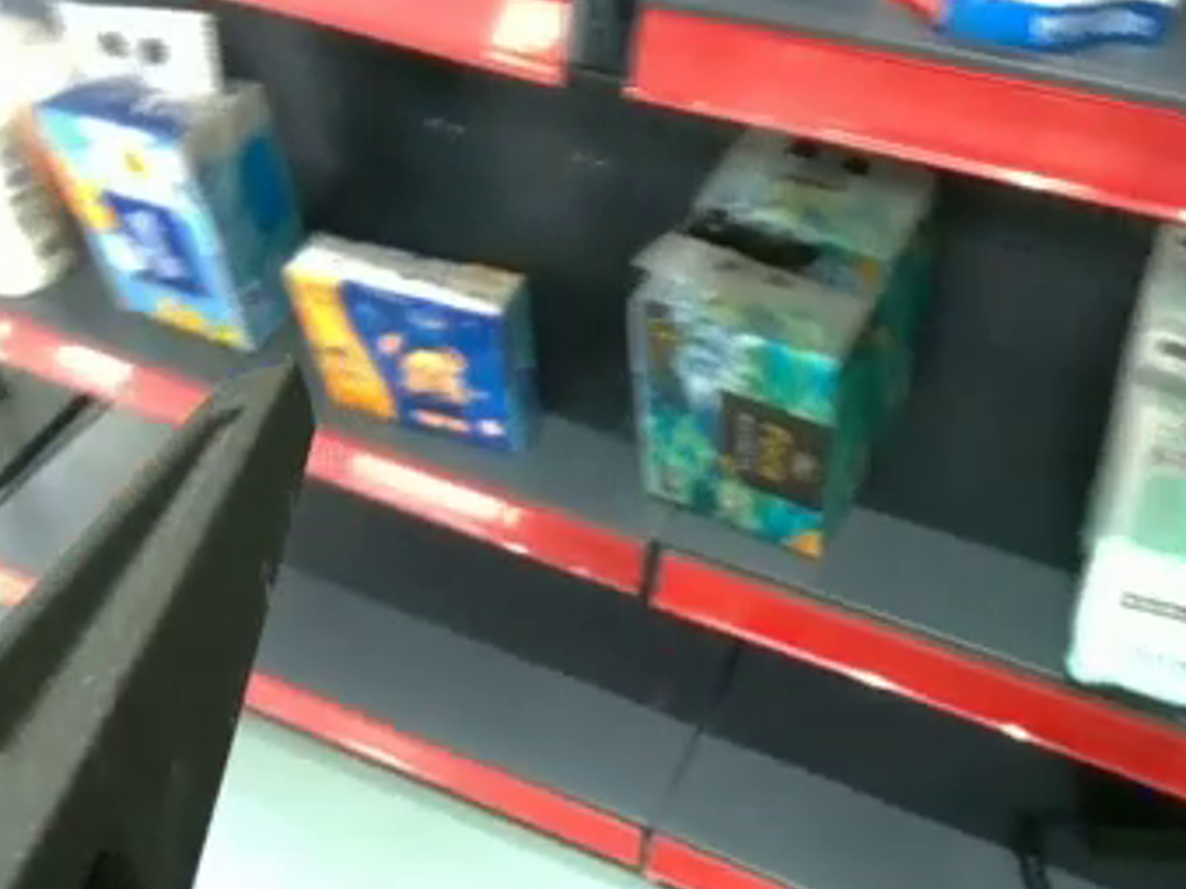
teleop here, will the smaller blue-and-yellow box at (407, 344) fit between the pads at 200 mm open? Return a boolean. True
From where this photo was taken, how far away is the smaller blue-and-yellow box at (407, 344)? The smaller blue-and-yellow box at (407, 344) sits about 774 mm away.
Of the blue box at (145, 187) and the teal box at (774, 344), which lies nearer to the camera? Closer: the teal box
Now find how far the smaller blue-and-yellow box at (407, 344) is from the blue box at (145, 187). Close to 226 mm.
